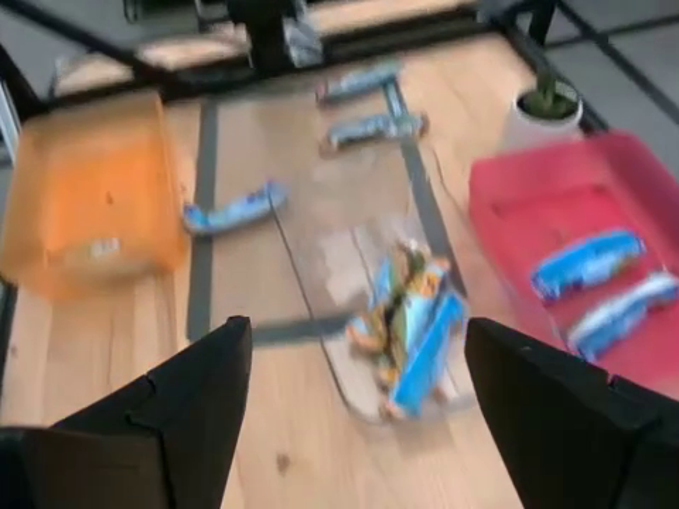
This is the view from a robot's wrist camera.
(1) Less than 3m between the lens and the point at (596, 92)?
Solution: yes
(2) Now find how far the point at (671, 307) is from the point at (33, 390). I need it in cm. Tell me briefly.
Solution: The straight-line distance between the point at (33, 390) and the point at (671, 307) is 63.8cm.
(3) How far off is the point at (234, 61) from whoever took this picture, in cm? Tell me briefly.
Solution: The point at (234, 61) has a depth from the camera of 71.5cm.
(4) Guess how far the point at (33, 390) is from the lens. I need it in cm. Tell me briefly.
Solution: The distance between the lens and the point at (33, 390) is 44.2cm.
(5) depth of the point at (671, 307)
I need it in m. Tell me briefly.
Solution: The distance between the lens and the point at (671, 307) is 0.459m.
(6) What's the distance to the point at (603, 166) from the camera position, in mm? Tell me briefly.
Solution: The distance from the camera to the point at (603, 166) is 540mm.
